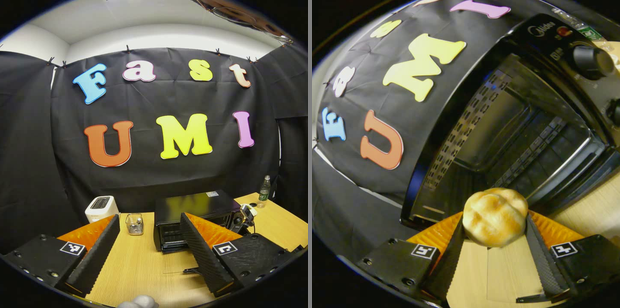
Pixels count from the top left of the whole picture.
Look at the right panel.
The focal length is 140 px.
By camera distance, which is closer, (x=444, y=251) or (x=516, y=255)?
(x=444, y=251)

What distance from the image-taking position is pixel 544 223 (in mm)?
90

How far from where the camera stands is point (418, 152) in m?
0.612

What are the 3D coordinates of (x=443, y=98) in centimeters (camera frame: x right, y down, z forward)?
(-9.8, -24.7, 50.6)

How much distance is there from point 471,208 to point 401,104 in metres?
0.601

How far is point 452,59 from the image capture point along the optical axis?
0.425 metres

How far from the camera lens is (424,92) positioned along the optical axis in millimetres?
511

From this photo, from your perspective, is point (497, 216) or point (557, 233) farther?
point (497, 216)

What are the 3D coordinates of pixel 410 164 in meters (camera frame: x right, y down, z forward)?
(-0.272, 0.055, 0.641)

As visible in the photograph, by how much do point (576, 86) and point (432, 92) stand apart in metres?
0.533

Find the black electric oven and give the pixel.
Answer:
(544, 50)

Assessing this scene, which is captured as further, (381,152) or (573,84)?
(381,152)

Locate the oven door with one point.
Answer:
(583, 170)

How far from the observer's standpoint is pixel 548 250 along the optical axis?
2.07 inches

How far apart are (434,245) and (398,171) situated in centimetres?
67.8

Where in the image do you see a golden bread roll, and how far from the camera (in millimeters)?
(495, 209), 112 millimeters

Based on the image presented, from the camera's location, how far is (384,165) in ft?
2.131

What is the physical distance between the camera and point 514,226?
0.324 feet

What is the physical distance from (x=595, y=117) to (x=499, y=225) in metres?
0.149

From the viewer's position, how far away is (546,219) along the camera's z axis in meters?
0.097
